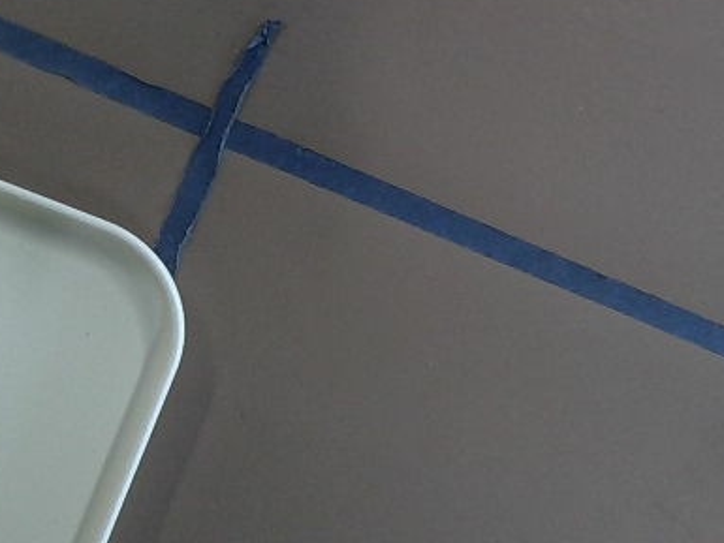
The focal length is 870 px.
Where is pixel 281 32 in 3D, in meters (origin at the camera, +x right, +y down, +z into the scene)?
(-0.026, -0.077, 0.288)

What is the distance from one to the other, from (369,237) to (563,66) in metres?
0.088

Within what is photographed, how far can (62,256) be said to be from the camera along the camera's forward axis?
0.278m

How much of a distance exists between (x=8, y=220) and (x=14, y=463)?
0.075m

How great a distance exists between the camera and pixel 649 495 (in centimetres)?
29.8

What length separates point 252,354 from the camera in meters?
0.286

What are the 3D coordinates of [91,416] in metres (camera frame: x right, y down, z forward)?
(-0.084, 0.045, 0.278)

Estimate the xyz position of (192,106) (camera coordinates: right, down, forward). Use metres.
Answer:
(-0.053, -0.052, 0.285)

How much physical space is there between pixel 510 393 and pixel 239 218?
0.107 meters

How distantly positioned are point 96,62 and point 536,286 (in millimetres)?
159

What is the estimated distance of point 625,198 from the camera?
11.73 inches

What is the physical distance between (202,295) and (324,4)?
0.335 ft

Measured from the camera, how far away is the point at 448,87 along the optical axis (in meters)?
0.292

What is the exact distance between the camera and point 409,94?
0.955ft

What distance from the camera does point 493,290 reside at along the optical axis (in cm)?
29.4

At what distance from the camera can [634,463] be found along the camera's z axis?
0.978ft

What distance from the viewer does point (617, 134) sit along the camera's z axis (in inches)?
11.72

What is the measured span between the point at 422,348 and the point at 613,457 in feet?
0.257
